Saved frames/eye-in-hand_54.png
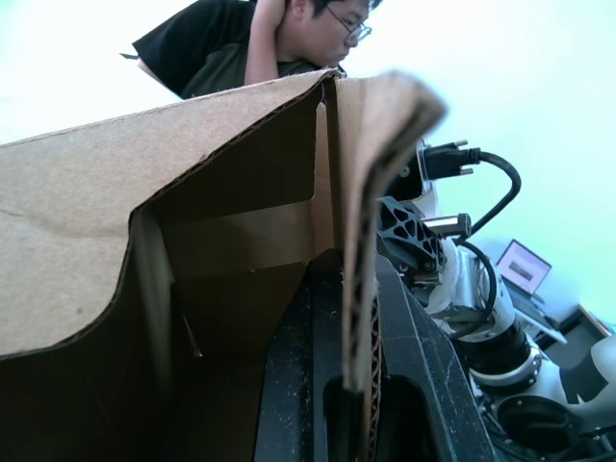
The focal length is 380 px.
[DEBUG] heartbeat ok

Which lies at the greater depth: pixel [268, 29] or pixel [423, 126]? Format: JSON {"result": "pixel [268, 29]"}
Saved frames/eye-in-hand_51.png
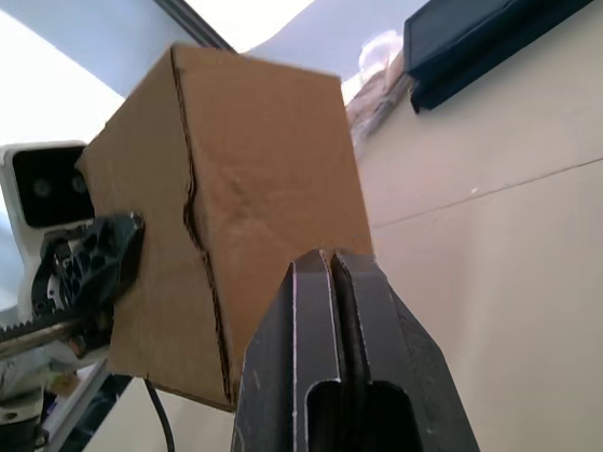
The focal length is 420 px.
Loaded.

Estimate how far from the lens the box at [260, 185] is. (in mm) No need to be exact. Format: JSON {"result_mm": 114}
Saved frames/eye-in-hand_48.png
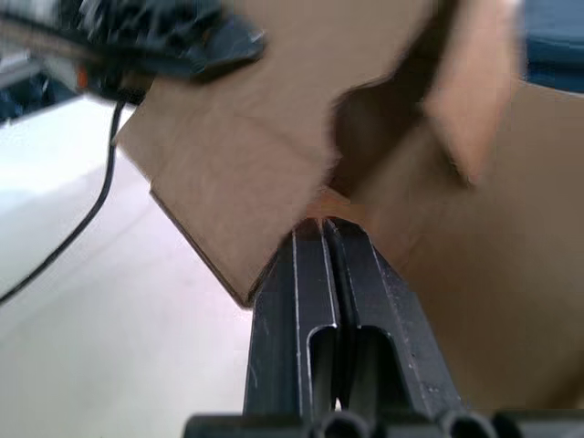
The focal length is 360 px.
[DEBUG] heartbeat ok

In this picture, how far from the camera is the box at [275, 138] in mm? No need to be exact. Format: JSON {"result_mm": 104}
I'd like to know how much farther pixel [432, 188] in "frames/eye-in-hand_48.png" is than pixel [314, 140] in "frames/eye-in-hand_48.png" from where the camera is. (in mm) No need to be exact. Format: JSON {"result_mm": 20}
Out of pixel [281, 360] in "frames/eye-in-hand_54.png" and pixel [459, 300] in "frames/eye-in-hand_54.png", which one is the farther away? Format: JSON {"result": "pixel [459, 300] in \"frames/eye-in-hand_54.png\""}
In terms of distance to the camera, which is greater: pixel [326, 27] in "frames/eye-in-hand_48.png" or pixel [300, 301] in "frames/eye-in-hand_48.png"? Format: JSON {"result": "pixel [326, 27] in \"frames/eye-in-hand_48.png\""}
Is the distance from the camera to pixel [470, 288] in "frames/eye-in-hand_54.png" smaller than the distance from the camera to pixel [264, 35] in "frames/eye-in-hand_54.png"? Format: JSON {"result": true}
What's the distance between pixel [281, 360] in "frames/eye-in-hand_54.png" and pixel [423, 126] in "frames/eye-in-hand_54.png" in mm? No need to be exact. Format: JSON {"result_mm": 45}
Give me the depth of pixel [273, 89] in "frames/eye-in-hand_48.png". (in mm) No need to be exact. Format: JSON {"result_mm": 110}
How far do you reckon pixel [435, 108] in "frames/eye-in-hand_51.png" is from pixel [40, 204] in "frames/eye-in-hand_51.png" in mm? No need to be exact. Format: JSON {"result_mm": 420}
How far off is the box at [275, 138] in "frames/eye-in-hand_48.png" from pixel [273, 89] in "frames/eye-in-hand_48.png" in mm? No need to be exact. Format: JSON {"result_mm": 17}
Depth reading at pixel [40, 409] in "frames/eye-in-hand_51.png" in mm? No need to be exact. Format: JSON {"result_mm": 278}
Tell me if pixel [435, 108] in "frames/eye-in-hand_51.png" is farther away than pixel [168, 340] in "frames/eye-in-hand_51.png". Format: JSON {"result": true}
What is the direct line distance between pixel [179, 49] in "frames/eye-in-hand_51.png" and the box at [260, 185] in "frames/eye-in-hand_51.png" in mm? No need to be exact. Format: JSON {"result_mm": 40}
